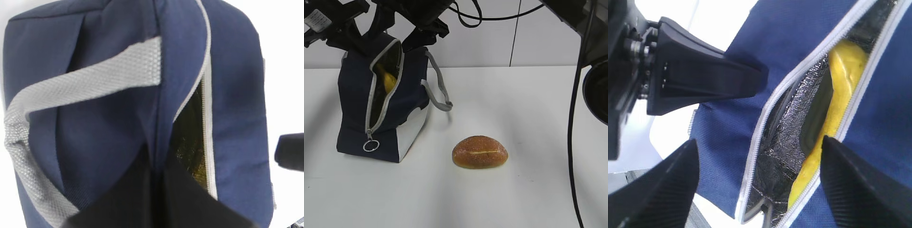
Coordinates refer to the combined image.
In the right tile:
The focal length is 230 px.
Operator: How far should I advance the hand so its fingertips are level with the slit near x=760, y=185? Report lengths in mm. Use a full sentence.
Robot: The forward distance from the fingertips along the gripper's axis to the slit near x=760, y=185 is 122 mm.
